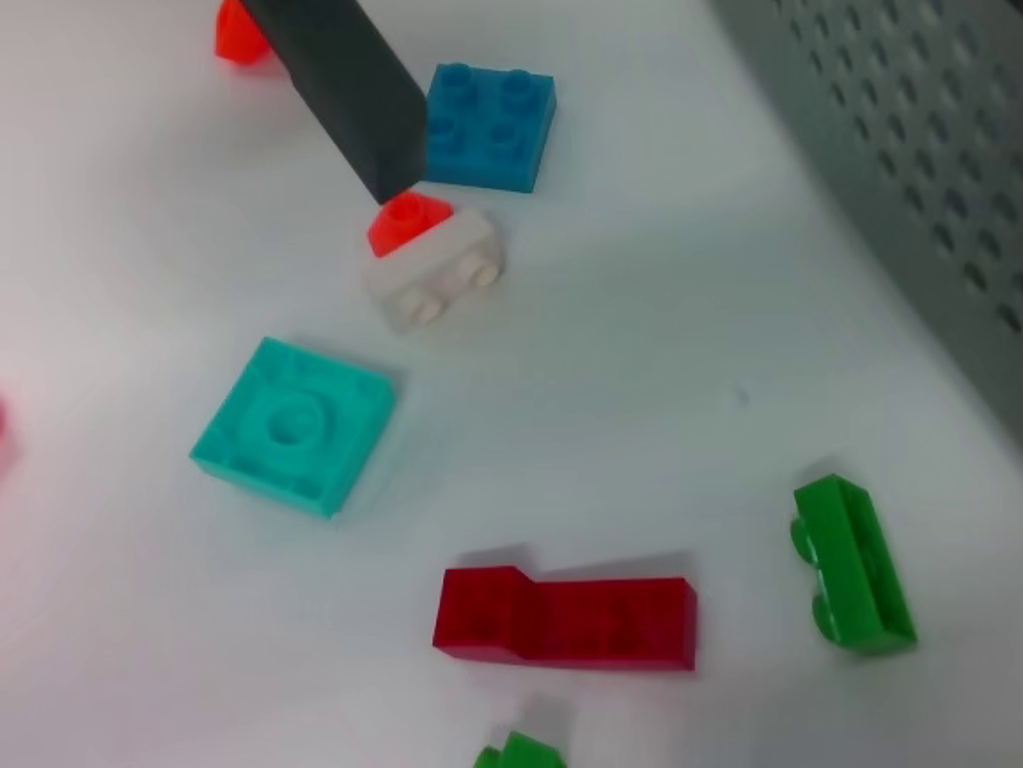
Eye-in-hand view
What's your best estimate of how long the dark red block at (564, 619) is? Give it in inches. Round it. About 2 inches
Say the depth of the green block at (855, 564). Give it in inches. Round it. About 8 inches
